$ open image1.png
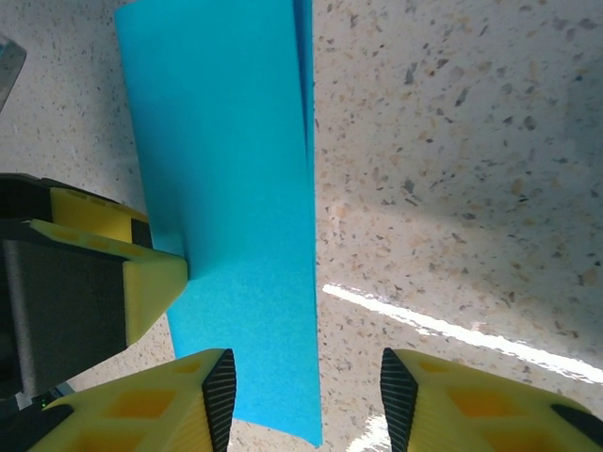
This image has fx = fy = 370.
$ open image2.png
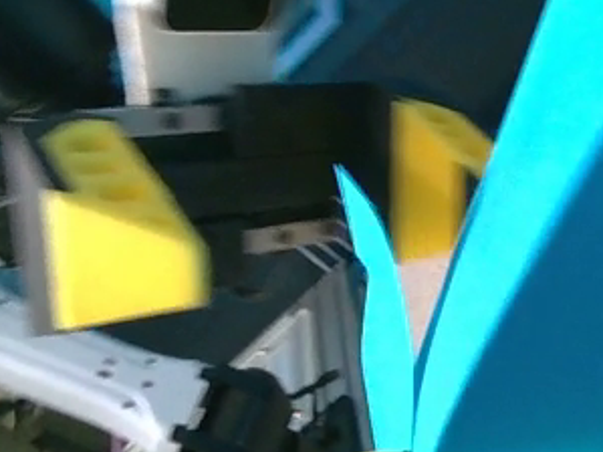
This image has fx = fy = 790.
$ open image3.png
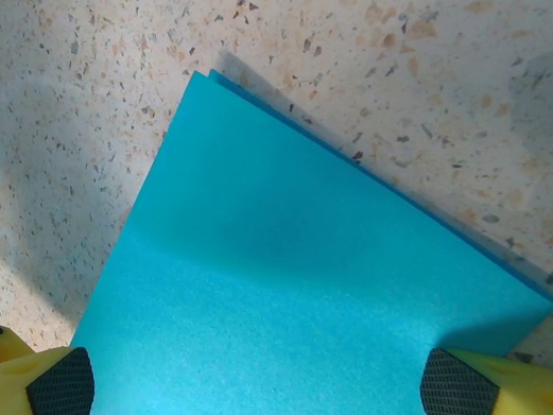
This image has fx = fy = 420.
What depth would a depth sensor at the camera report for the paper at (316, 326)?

approximately 0.105 meters

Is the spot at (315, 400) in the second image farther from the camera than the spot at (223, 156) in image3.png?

yes

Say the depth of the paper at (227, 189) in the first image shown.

approximately 0.157 meters

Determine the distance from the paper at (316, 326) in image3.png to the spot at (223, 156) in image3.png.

approximately 0.050 meters

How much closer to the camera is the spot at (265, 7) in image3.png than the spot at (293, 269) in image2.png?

0.809 meters

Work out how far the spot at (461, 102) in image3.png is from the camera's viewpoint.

approximately 0.082 meters

